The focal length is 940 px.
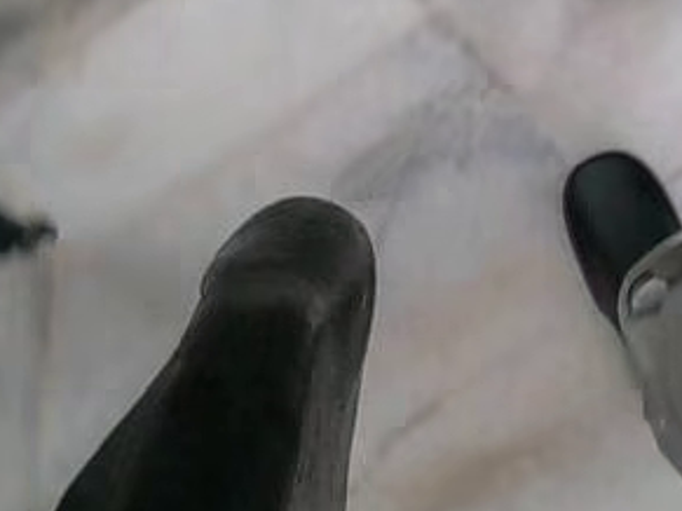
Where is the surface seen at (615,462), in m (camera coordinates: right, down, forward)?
(0.184, 0.141, 0.614)

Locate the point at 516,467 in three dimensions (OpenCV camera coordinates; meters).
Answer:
(0.119, 0.144, 0.628)

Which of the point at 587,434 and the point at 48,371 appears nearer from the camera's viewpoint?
the point at 587,434

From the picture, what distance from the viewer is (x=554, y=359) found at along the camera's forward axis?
2.020 feet

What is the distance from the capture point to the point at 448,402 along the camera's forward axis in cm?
63.7

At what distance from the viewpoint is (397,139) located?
0.623 metres

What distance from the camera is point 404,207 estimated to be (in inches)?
24.67

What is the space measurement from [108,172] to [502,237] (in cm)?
27.8

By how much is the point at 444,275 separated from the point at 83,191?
26.0 cm

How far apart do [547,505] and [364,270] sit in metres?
0.567

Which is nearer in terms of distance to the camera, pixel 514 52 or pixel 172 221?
pixel 514 52

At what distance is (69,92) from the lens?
671 mm

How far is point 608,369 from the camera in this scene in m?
0.607

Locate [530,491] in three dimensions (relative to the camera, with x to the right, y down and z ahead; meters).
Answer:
(0.128, 0.160, 0.625)

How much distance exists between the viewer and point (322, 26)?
2.055ft

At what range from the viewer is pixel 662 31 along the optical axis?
57.1 centimetres

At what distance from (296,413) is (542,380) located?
0.573m

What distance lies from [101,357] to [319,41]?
0.270 meters

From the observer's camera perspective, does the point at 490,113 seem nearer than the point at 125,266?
Yes

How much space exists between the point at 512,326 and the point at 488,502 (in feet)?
0.400

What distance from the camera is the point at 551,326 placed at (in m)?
0.613
